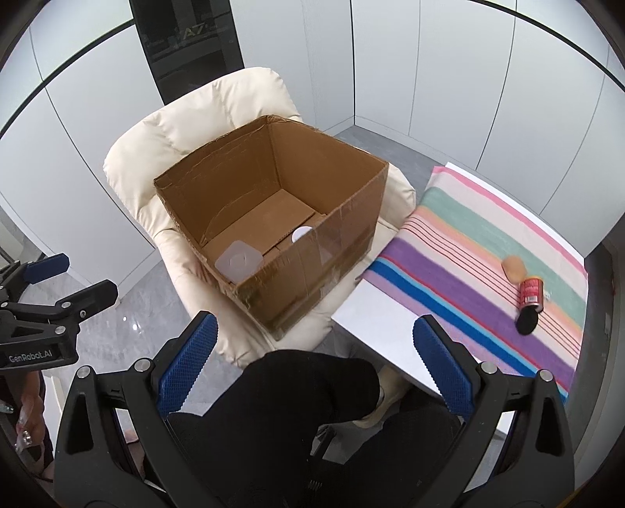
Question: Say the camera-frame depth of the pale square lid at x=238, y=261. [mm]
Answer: Approximately 464 mm

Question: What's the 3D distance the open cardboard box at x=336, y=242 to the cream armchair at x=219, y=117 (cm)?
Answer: Approximately 45.0 cm

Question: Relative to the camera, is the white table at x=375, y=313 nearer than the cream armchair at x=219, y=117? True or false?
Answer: True

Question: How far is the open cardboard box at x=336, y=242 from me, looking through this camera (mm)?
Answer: Approximately 333 mm

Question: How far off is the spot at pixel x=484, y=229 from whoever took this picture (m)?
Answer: Approximately 0.447 m

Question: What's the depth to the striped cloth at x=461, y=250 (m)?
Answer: Approximately 0.425 m

